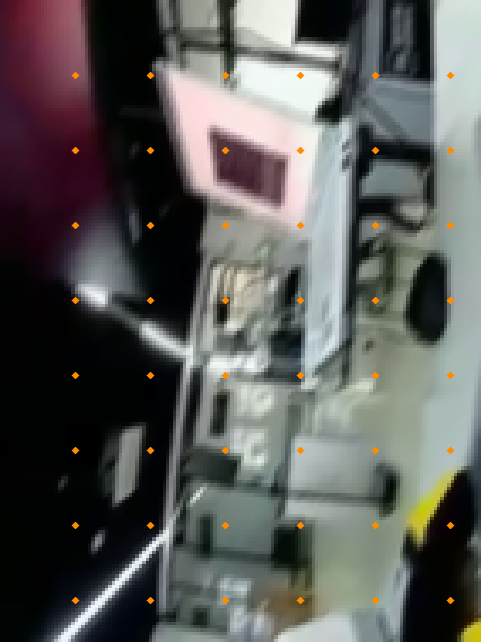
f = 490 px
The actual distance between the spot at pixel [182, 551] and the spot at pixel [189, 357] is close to 3.1 m.
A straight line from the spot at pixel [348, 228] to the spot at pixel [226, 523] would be 7.1 m long.
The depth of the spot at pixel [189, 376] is 6.6 m.
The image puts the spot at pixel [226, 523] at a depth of 6.9 m.
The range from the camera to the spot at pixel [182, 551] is 6.8 m.
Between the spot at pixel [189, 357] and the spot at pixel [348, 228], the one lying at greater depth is the spot at pixel [189, 357].
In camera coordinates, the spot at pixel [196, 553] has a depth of 6.8 m.
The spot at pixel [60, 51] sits 0.5 m from the camera.
